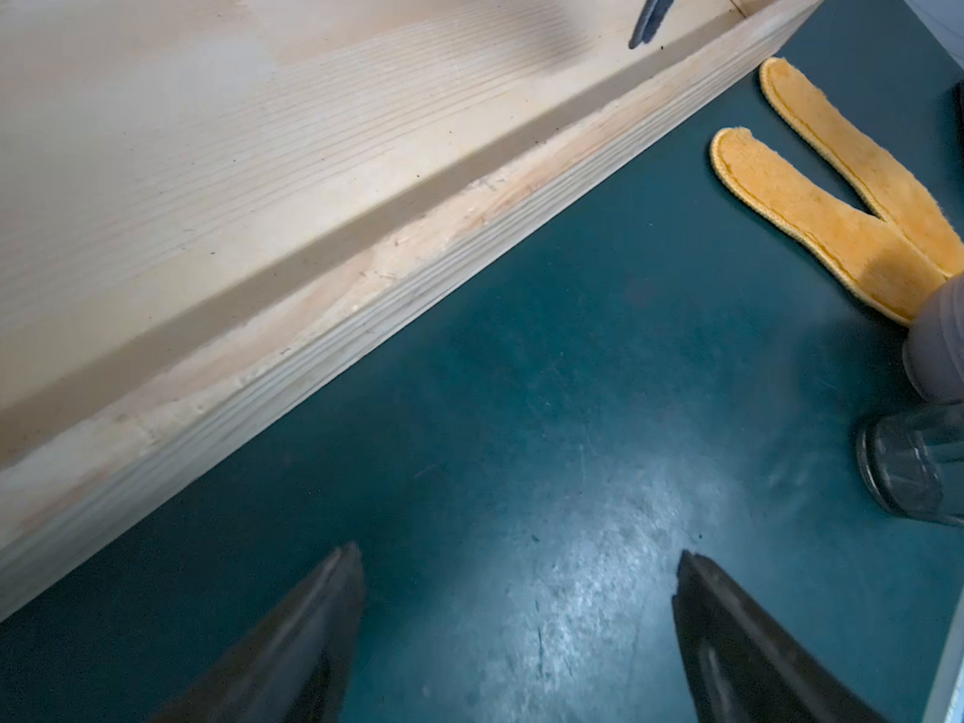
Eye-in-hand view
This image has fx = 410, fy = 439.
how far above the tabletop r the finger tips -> 0.078 meters.
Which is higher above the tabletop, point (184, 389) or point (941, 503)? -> Point (184, 389).
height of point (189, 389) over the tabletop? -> 0.051 meters.
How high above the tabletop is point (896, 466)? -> 0.018 meters.
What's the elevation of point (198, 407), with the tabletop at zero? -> 0.051 meters.
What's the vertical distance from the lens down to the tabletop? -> 0.178 meters.
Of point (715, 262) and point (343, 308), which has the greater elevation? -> Point (343, 308).
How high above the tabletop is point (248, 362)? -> 0.051 meters.
